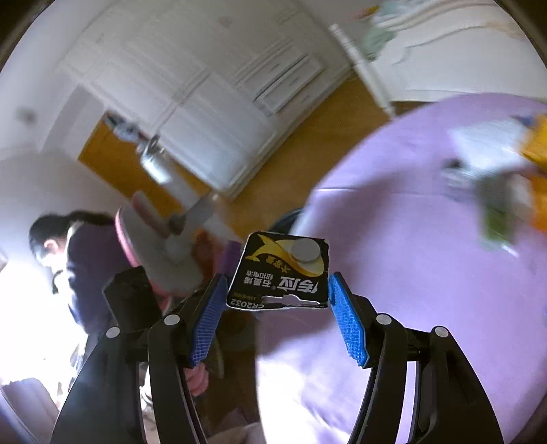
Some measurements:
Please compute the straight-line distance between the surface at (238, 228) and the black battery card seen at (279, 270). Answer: about 63.9 inches
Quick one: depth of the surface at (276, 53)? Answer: about 61.3 inches
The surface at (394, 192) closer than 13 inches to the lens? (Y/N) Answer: Y
